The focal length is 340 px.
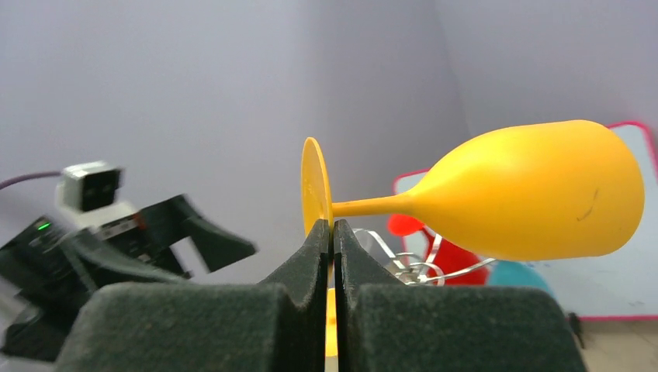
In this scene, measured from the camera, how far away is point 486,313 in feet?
0.106

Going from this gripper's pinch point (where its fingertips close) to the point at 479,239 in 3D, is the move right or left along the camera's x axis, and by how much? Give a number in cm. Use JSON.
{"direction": "right", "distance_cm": 7.4}

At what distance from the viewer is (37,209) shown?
1.968 ft

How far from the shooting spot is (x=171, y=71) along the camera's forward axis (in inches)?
24.30

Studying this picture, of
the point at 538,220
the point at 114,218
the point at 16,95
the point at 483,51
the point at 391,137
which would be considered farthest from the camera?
the point at 391,137

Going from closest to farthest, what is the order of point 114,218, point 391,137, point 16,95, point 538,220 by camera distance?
point 538,220
point 114,218
point 16,95
point 391,137

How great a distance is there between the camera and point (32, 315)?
13.83 inches

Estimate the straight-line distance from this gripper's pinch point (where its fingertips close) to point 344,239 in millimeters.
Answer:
35

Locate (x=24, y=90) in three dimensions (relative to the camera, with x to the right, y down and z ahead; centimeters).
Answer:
(-51.2, -16.7, 54.9)

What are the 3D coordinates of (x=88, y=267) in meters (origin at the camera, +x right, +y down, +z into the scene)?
(-0.208, 0.064, 0.280)

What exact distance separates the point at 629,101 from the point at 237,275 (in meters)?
0.804

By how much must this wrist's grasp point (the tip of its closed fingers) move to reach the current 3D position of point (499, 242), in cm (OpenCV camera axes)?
(8.3, 1.0, 1.6)

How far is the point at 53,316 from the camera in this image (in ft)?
1.164

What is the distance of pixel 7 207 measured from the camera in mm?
583

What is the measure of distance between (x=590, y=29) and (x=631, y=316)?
0.442 m

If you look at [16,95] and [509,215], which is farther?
[16,95]

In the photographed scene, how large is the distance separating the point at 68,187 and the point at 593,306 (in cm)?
72.0

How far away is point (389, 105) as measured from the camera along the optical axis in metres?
0.797

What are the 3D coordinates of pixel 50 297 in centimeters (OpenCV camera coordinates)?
(-29.9, 11.2, 35.0)

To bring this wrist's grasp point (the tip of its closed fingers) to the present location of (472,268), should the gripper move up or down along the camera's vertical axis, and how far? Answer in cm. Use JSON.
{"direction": "down", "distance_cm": 8.3}

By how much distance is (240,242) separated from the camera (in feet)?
1.223

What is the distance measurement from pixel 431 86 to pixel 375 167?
24.2cm

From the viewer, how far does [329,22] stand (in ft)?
2.279

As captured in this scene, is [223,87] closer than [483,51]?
Yes

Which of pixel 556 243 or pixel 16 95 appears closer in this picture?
pixel 556 243

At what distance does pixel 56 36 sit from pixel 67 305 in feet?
1.483

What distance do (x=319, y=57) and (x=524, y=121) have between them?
1.514 ft
